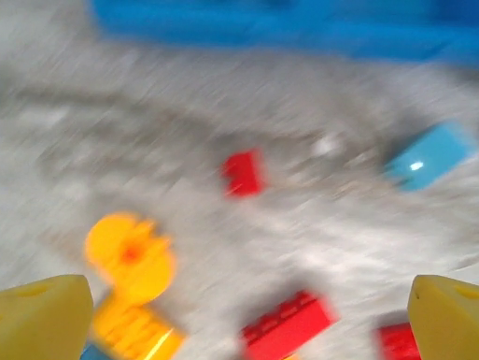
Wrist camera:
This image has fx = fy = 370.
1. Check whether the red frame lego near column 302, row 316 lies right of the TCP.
Yep.
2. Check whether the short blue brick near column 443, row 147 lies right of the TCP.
Yep.
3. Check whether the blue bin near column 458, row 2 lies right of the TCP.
Yep.
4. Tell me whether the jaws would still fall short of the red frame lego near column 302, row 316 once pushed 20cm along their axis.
Nope.
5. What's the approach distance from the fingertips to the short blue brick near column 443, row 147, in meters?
Estimated 0.179m.
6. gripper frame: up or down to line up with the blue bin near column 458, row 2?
You'd move up.
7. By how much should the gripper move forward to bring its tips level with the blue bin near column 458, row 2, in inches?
10.6in more.
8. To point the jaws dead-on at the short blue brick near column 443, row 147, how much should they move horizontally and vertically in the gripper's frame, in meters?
The gripper should go 0.144m right and 0.038m down.
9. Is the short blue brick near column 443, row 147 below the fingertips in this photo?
Nope.
